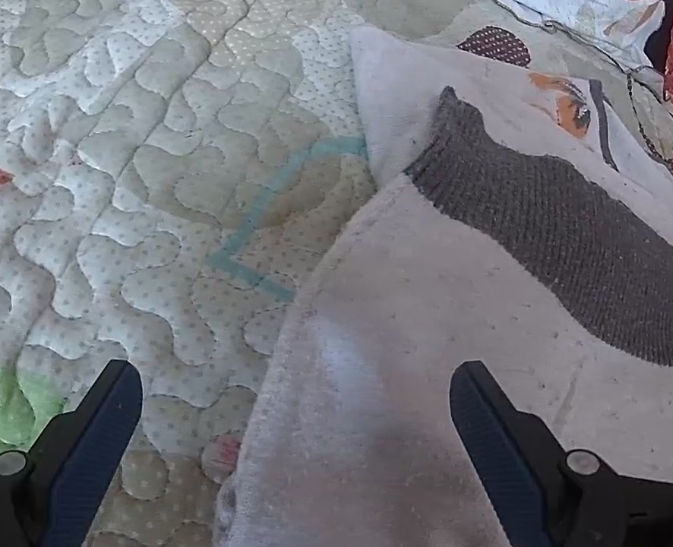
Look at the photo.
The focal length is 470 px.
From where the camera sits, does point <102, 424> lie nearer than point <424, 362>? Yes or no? yes
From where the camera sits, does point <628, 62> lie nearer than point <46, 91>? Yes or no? no
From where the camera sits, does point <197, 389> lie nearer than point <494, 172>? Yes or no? yes
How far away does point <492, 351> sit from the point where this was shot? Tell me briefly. About 155 millimetres.
